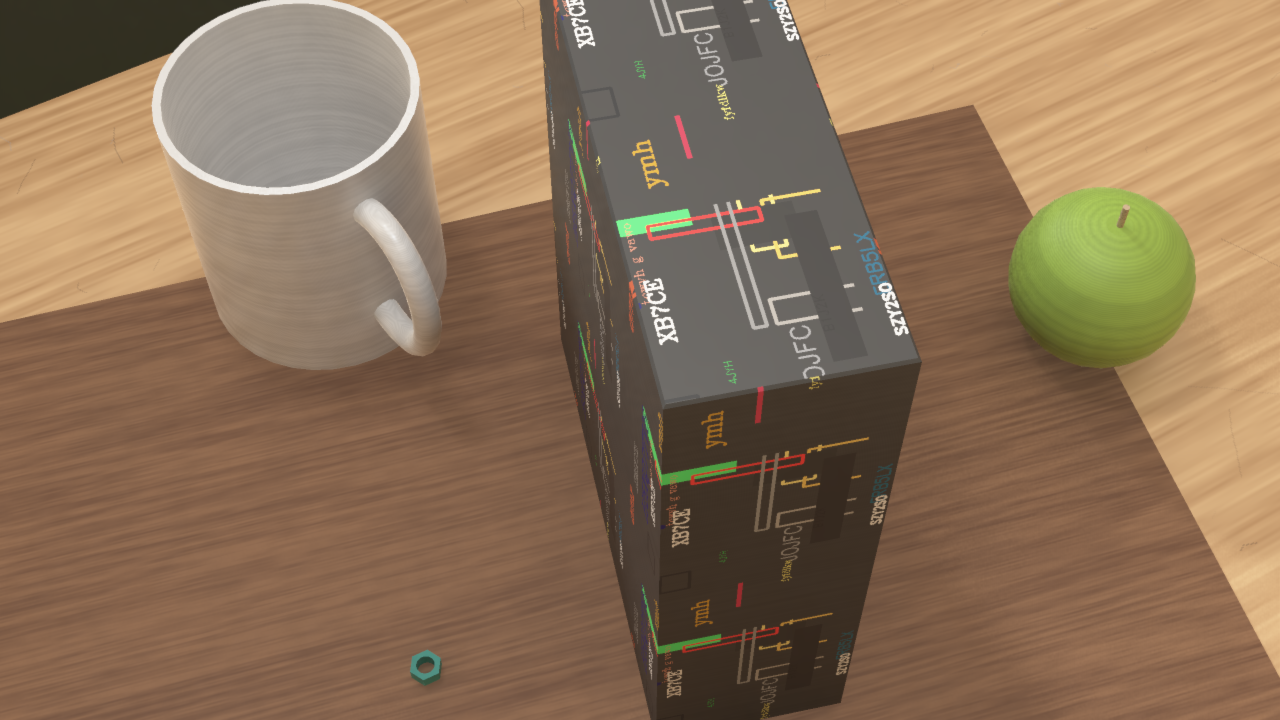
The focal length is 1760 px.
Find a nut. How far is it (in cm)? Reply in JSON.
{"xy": [422, 659], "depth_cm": 59.2}
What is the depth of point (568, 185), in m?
0.536
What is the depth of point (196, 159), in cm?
64.5
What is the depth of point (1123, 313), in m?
0.618
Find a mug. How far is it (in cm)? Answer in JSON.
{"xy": [296, 128], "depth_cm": 67.8}
